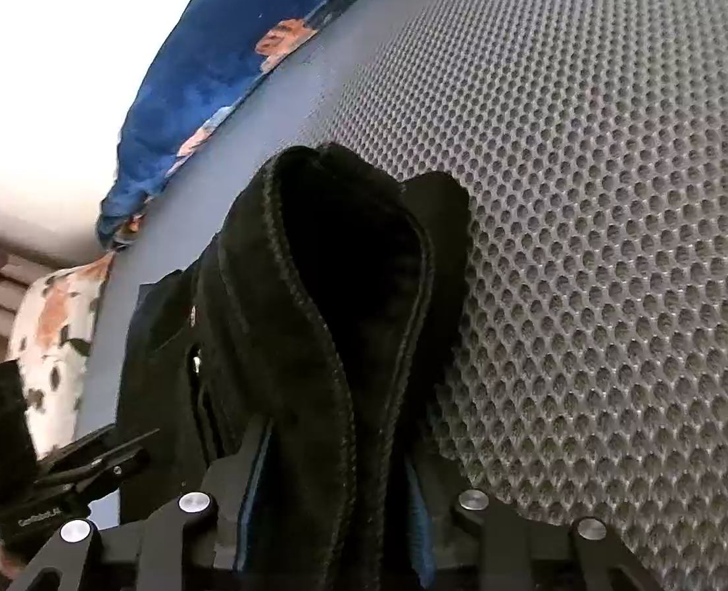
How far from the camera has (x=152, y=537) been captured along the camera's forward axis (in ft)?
0.196

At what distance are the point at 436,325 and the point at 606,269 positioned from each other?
51 millimetres

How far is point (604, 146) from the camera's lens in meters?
0.102

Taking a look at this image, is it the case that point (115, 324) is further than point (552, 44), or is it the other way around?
point (115, 324)

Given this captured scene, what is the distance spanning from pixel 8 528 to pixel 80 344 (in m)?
0.709

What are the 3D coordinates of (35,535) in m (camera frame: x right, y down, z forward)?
(-0.176, 0.129, 0.136)

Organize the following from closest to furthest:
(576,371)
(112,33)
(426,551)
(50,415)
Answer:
(426,551) → (576,371) → (112,33) → (50,415)

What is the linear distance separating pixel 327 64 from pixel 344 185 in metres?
0.221

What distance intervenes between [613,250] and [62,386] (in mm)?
921

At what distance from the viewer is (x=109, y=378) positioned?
0.483 metres

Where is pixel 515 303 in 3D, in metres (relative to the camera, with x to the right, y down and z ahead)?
(0.044, 0.002, 0.111)

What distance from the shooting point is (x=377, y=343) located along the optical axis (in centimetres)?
10.5

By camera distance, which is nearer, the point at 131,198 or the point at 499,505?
the point at 499,505

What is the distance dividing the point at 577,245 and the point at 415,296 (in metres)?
0.049

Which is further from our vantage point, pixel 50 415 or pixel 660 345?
pixel 50 415

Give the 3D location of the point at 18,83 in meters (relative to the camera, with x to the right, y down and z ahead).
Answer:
(-0.550, -0.366, 0.412)

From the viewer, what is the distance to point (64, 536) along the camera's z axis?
0.054 metres

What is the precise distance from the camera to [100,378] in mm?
538

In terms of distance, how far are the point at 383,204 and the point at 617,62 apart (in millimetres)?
102

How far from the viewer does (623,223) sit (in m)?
0.093

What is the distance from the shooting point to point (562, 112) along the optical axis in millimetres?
118

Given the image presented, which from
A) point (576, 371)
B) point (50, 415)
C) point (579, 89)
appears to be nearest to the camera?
point (576, 371)

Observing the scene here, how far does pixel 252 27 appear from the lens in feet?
0.971
